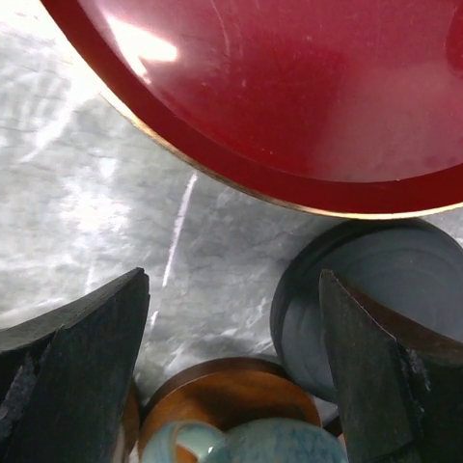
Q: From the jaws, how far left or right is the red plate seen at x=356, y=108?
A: right 2.1 inches
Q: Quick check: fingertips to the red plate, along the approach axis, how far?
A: about 2.7 inches
